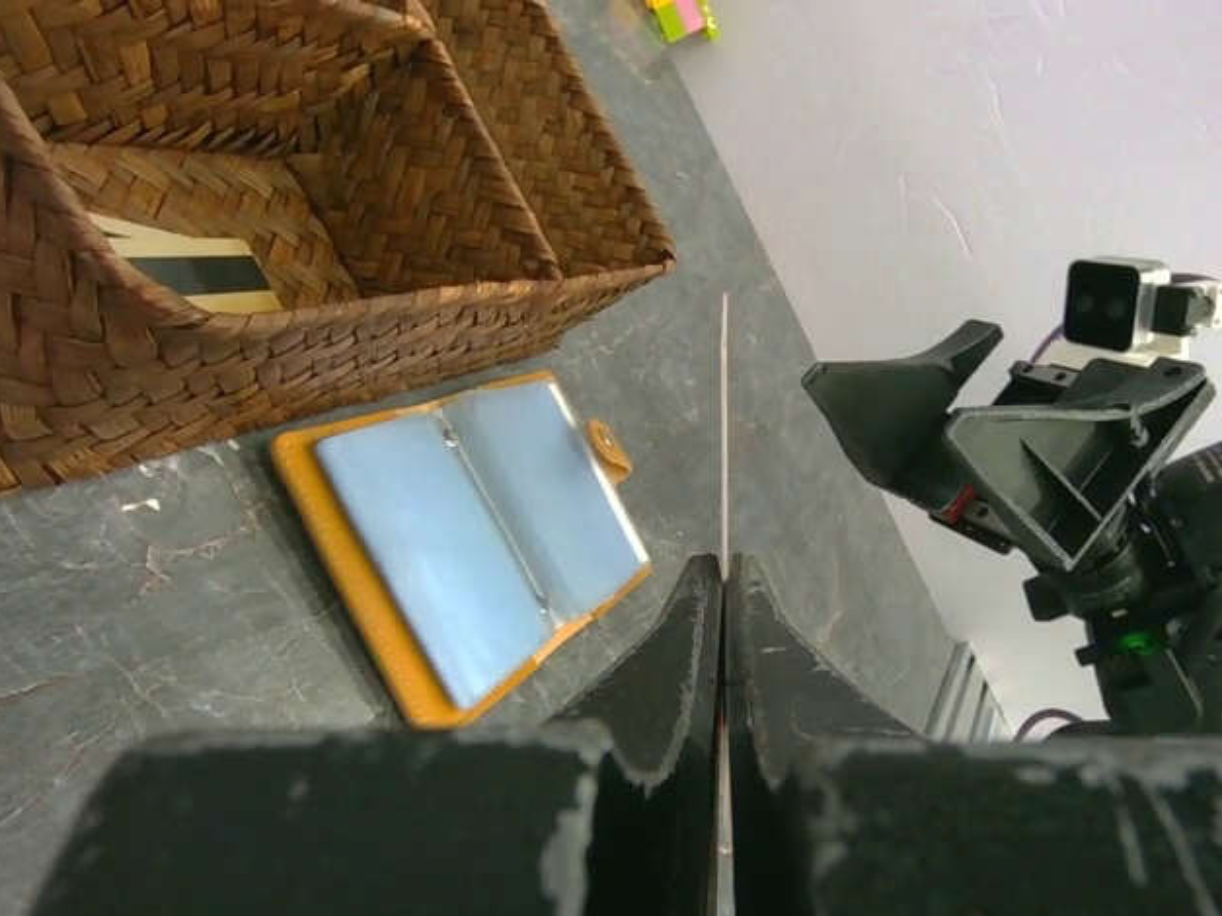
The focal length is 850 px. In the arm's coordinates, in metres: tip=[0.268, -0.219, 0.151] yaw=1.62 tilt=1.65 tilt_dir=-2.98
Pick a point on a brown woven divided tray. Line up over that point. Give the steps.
Brown woven divided tray: at (375, 137)
Where the gripper would land: (261, 800)
Gap right in the picture ≈ -0.075 m, after correcting for the viewing angle (in raw pixels, the point is right of the landing spot)
Gap up in the picture ≈ 0.197 m
Picture right, in the arm's axes = (cos(yaw), sin(yaw)) = (cos(1.62), sin(1.62)) = (-0.049, 0.999)
Picture up, in the arm's axes = (-sin(yaw), cos(yaw)) = (-0.999, -0.049)
Move = gap right * picture right + gap up * picture up = -0.075 * (-0.049, 0.999) + 0.197 * (-0.999, -0.049) = (-0.193, -0.085) m
Target = tip + move = (0.268, -0.219) + (-0.193, -0.085) = (0.075, -0.304) m
Length of the move = sqrt((-0.193)^2 + (-0.085)^2) = 0.211 m
Lined up before the move (within 0.02 m)? 0.211 >= 0.02, so no
